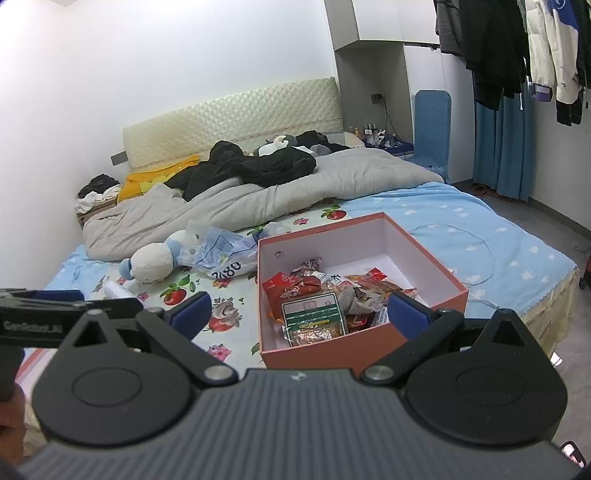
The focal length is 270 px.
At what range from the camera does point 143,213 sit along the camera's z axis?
114.1 centimetres

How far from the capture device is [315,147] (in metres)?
1.593

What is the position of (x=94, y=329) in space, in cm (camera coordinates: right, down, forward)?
(-6.7, 3.3, 6.6)

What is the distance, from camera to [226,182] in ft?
3.688

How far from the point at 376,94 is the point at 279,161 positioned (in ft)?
4.695

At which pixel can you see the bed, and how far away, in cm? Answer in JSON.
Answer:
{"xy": [461, 222], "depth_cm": 74.3}

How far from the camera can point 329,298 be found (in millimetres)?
477

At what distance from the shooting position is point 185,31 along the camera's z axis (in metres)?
1.683

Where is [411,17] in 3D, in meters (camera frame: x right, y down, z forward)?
(0.824, -1.571, 1.459)

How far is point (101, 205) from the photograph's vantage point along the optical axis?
5.576 feet

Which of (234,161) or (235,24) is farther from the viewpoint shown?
(235,24)

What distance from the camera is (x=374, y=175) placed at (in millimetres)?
1022

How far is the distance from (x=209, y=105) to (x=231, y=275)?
1.743 metres

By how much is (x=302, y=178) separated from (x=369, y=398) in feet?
3.404

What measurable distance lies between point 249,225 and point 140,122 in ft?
5.707

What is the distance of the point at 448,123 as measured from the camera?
1.522 meters

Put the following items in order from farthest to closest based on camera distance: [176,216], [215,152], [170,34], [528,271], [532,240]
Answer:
1. [170,34]
2. [215,152]
3. [176,216]
4. [532,240]
5. [528,271]
